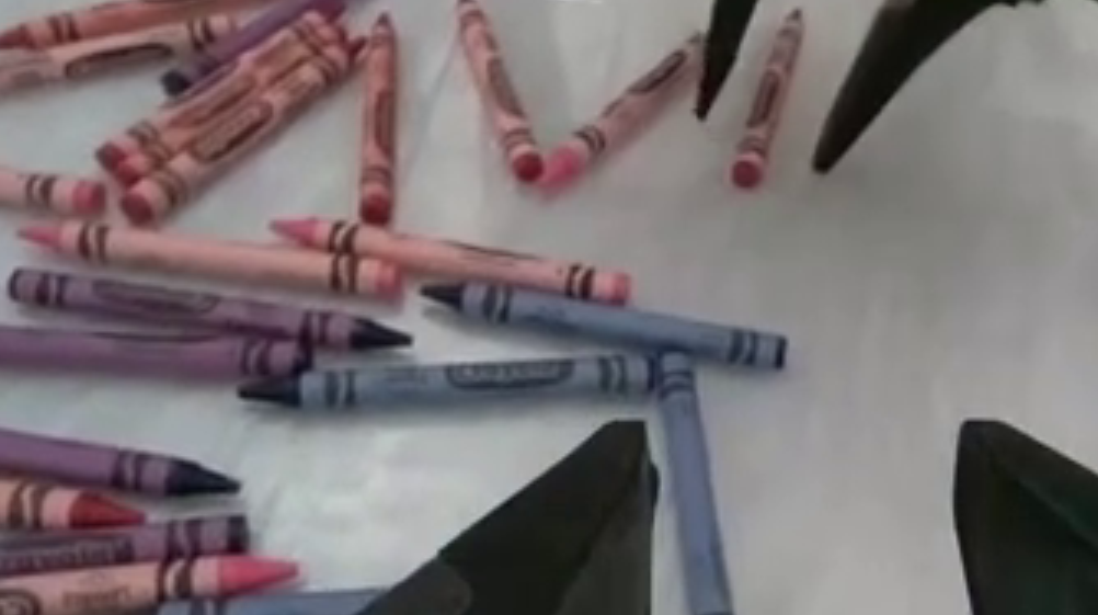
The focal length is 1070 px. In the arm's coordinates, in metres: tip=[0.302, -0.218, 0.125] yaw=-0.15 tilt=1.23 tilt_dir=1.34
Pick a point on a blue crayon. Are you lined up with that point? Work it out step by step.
Blue crayon: pixel (649, 330)
Where the gripper would land if lowered vertically: below the picture
Gap right in the picture ≈ -0.004 m
Gap up in the picture ≈ 0.130 m
Picture right, in the arm's axes = (cos(yaw), sin(yaw)) = (cos(-0.15), sin(-0.15)) = (0.989, -0.149)
Picture up, in the arm's axes = (-sin(yaw), cos(yaw)) = (0.149, 0.989)
Move = gap right × picture right + gap up × picture up = -0.004 × (0.989, -0.149) + 0.130 × (0.149, 0.989) = (0.015, 0.129) m
Goal = tip + move = (0.302, -0.218) + (0.015, 0.129) = (0.317, -0.089) m
Length of the move = √(0.015² + 0.129²) = 0.130 m
Lined up (within 0.02 m)? 0.130 ≥ 0.02, so no
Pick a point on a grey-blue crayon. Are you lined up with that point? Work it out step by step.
Grey-blue crayon: pixel (599, 376)
Where the gripper would land if lowered vertically: below the picture
Gap right in the picture ≈ -0.015 m
Gap up in the picture ≈ 0.112 m
Picture right, in the arm's axes = (cos(yaw), sin(yaw)) = (cos(-0.15), sin(-0.15)) = (0.989, -0.149)
Picture up, in the arm's axes = (-sin(yaw), cos(yaw)) = (0.149, 0.989)
Move = gap right × picture right + gap up × picture up = -0.015 × (0.989, -0.149) + 0.112 × (0.149, 0.989) = (0.002, 0.113) m
Goal = tip + move = (0.302, -0.218) + (0.002, 0.113) = (0.304, -0.105) m
Length of the move = √(0.002² + 0.113²) = 0.113 m
Lined up (within 0.02 m)? 0.113 ≥ 0.02, so no
